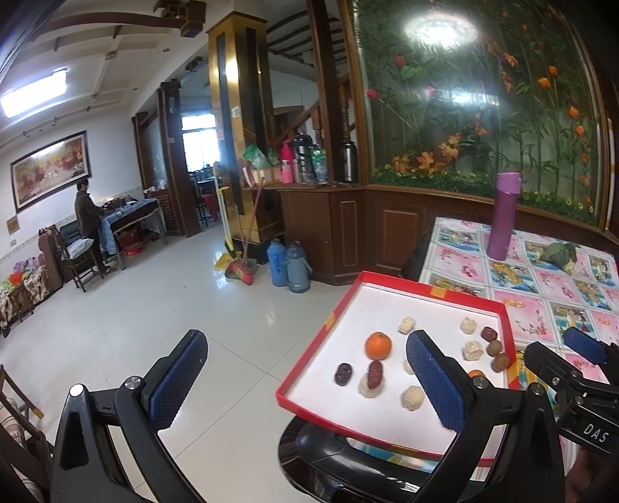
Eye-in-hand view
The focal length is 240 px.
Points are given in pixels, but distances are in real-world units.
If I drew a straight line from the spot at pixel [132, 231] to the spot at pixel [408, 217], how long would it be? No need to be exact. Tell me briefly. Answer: It comes to 390cm.
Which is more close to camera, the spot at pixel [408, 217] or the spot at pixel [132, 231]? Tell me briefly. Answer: The spot at pixel [408, 217], it seems.
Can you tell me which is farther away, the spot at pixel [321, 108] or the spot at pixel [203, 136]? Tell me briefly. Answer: The spot at pixel [203, 136].
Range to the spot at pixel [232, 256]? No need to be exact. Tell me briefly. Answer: 229cm.
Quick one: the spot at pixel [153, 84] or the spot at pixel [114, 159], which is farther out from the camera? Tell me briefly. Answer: It would be the spot at pixel [114, 159].
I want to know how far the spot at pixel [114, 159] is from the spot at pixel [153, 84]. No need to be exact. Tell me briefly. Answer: Straight line: 164cm.
